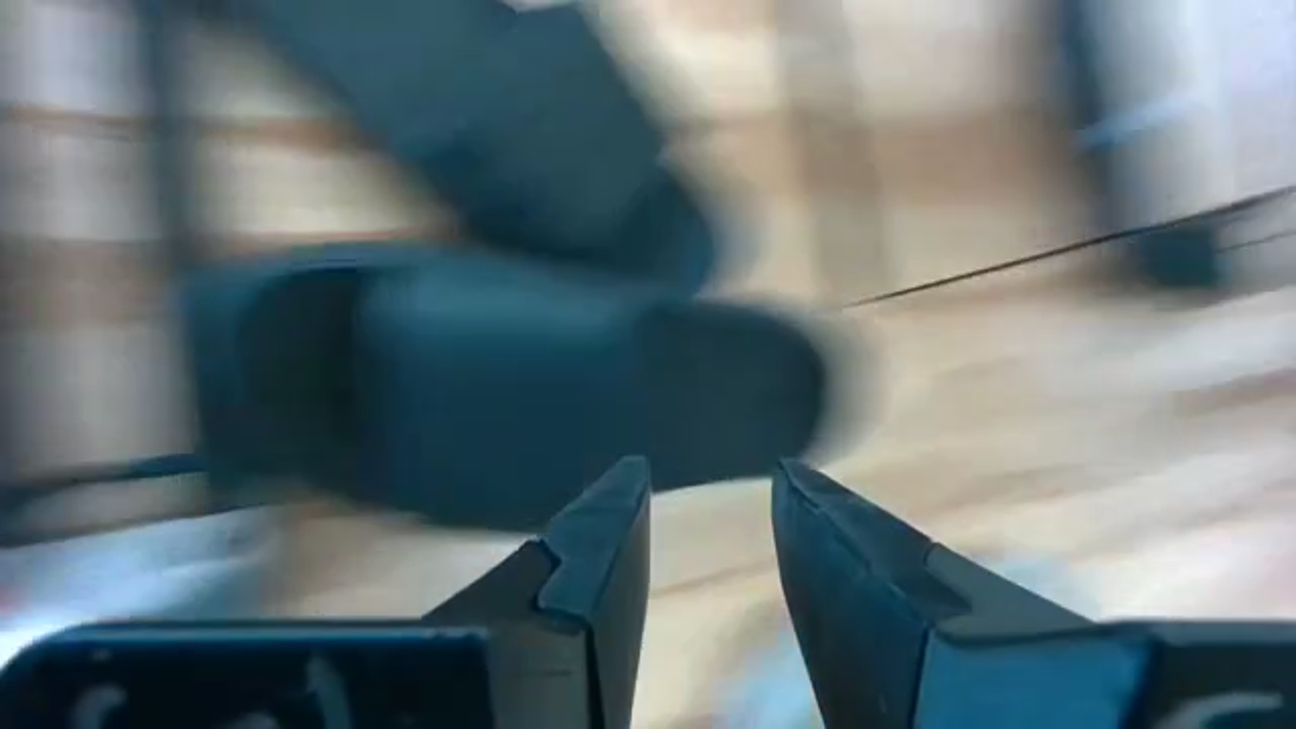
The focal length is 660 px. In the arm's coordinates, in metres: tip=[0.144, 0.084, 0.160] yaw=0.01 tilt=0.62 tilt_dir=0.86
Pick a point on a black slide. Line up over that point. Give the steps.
Black slide: pixel (507, 385)
Spot straight below the gripper: (518, 460)
Error right in the image: about -0.006 m
Error up in the image: about 0.026 m
Image right, in the arm's axes = (cos(yaw), sin(yaw)) = (cos(0.01), sin(0.01)) = (1.000, 0.010)
Image up, in the arm's axes = (-sin(yaw), cos(yaw)) = (-0.010, 1.000)
Move = error right * image right + error up * image up = -0.006 * (1.000, 0.010) + 0.026 * (-0.010, 1.000) = (-0.006, 0.026) m
Goal = tip + move = (0.144, 0.084) + (-0.006, 0.026) = (0.138, 0.110) m
Length of the move = sqrt((-0.006)^2 + 0.026^2) = 0.027 m
Lined up before moving (within 0.02 m)? 0.027 >= 0.02, so no
